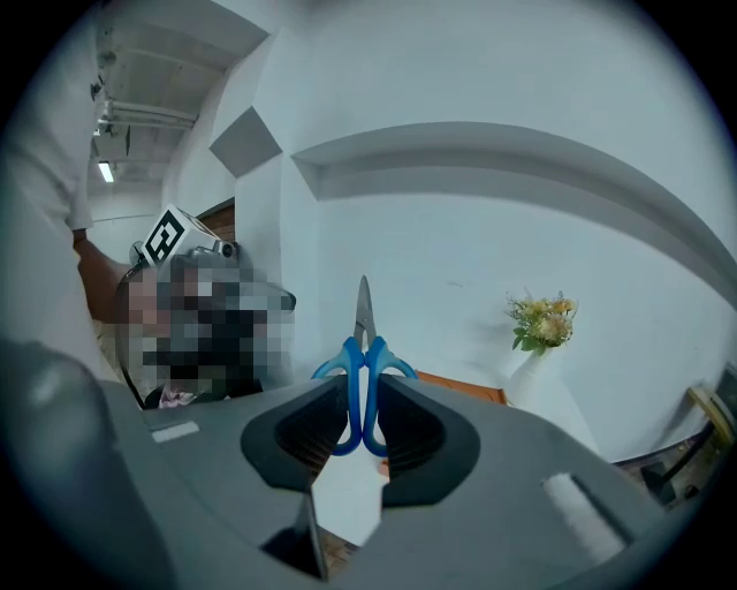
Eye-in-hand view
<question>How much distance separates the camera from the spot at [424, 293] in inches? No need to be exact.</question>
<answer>23</answer>
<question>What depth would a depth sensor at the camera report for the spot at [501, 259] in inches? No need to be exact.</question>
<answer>18</answer>
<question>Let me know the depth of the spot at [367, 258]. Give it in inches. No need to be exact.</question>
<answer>26</answer>
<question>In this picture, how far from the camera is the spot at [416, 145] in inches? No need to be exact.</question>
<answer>18</answer>
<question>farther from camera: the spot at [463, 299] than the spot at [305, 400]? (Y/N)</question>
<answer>Y.</answer>
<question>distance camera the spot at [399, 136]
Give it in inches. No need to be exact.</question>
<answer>16</answer>
